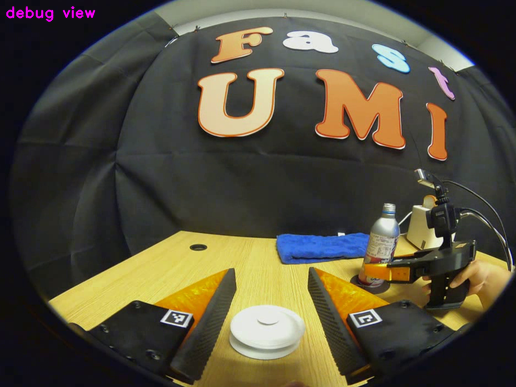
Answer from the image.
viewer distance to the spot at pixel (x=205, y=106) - 21 inches
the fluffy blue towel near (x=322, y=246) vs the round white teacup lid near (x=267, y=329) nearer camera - The round white teacup lid
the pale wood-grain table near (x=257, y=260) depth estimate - 17 inches
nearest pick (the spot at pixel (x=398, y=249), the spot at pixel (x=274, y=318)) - The spot at pixel (x=274, y=318)
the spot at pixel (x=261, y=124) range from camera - 21 inches
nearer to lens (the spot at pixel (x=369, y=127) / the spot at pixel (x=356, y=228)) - The spot at pixel (x=369, y=127)
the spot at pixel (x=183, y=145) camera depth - 22 inches
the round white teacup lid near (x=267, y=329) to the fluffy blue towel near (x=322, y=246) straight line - 14 inches
